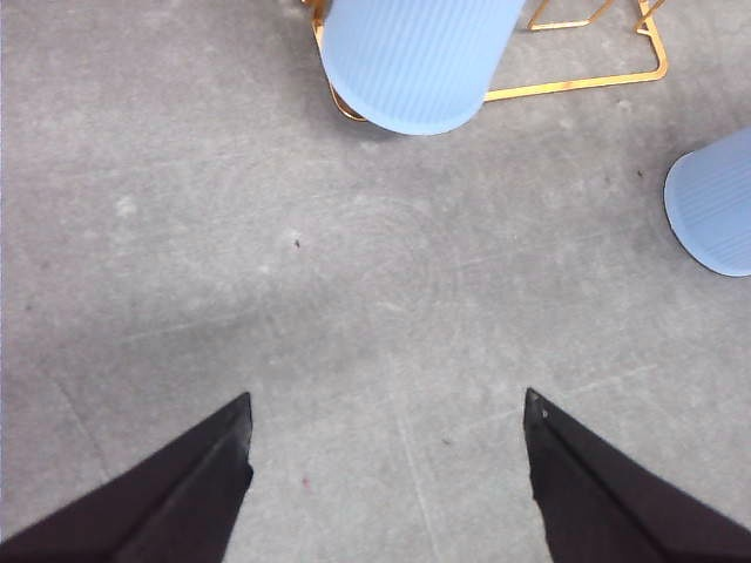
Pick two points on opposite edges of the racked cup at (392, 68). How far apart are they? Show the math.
Real span: about 7.8 cm
Opposite edges: (324, 68), (495, 68)
Apparent span = 495 - 324 = 171 px
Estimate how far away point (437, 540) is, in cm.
24.8
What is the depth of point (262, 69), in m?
0.290
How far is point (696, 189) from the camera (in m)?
0.316
